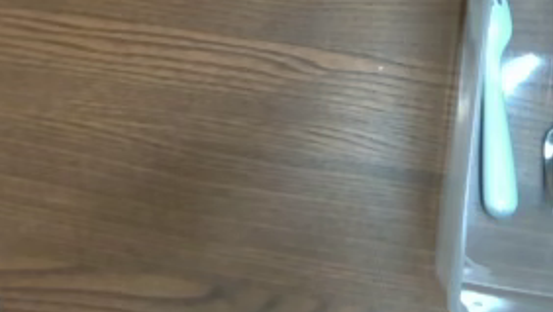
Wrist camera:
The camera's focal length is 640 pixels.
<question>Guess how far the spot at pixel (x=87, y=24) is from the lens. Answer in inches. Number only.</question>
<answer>17</answer>
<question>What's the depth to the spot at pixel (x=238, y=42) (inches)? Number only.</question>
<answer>17</answer>
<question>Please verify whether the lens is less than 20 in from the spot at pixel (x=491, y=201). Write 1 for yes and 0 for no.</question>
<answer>1</answer>
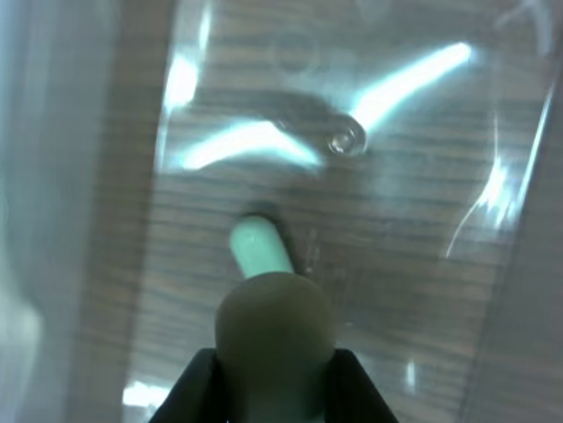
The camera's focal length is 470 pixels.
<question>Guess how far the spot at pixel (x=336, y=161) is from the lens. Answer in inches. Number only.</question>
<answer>8</answer>
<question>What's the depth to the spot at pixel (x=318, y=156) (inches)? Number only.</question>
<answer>8</answer>
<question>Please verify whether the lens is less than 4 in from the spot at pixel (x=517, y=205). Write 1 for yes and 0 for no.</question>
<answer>0</answer>
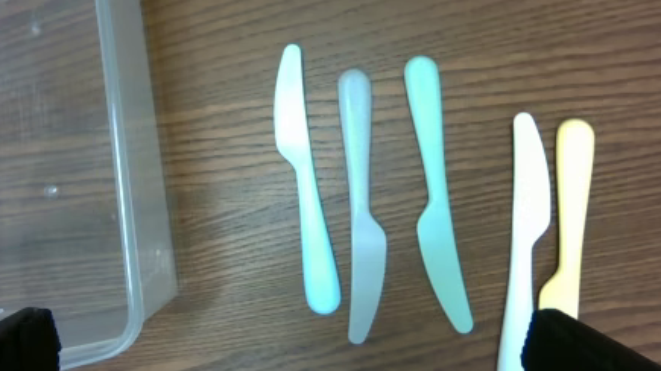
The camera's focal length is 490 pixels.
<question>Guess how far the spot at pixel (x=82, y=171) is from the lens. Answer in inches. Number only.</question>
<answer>13</answer>
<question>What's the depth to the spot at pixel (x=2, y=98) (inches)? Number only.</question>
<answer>13</answer>
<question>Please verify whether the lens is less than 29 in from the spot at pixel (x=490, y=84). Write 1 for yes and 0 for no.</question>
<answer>1</answer>
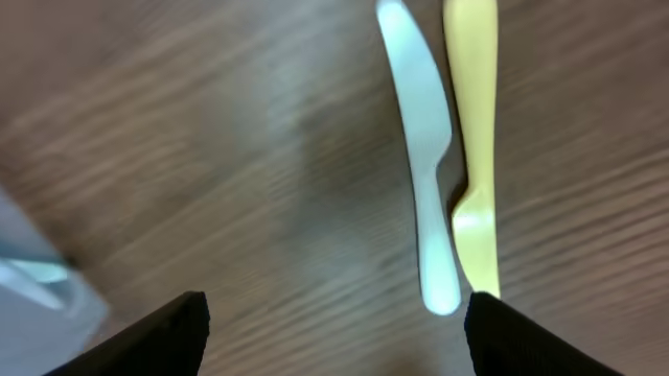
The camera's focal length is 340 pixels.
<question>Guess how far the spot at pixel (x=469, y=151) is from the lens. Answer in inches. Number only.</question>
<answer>7</answer>
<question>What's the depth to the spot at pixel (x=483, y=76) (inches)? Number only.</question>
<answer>6</answer>
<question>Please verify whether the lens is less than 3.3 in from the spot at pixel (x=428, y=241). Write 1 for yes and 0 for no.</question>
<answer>0</answer>
